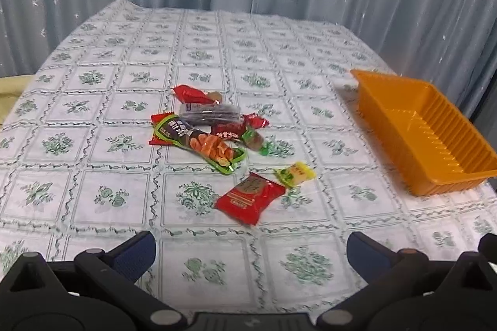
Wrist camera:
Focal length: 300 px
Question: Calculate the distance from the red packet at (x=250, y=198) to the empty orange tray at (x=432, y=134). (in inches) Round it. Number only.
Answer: 17

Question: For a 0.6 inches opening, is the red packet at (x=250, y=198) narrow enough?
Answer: No

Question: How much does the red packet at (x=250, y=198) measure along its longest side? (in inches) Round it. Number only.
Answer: 2

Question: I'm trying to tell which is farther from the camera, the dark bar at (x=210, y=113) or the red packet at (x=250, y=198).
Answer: dark bar

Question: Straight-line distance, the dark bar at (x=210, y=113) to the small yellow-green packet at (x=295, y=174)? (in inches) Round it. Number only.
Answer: 5

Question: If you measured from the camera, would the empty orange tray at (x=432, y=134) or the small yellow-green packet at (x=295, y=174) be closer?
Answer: small yellow-green packet

